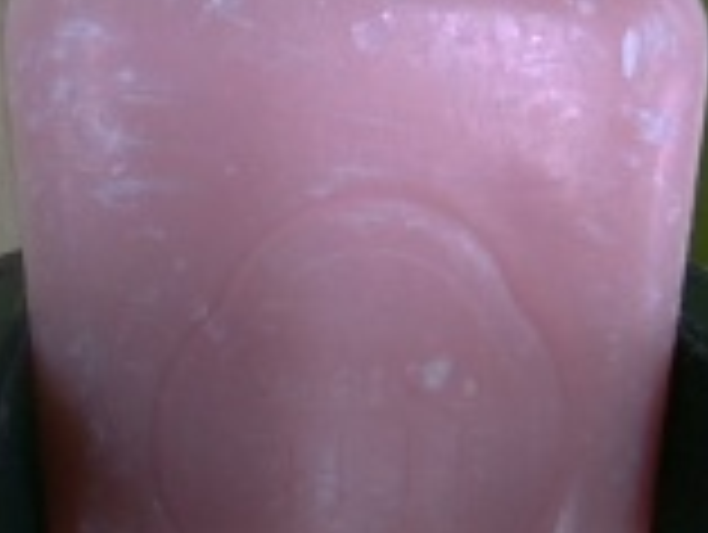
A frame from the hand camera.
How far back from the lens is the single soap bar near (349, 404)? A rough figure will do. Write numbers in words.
Sixty-five millimetres.
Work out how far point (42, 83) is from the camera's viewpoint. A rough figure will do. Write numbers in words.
Sixty-one millimetres.
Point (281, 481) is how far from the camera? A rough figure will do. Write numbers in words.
Sixty-six millimetres.
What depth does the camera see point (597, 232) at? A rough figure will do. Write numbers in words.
Sixty-five millimetres.
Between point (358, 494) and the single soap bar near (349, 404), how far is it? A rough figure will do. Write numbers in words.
Seven millimetres.
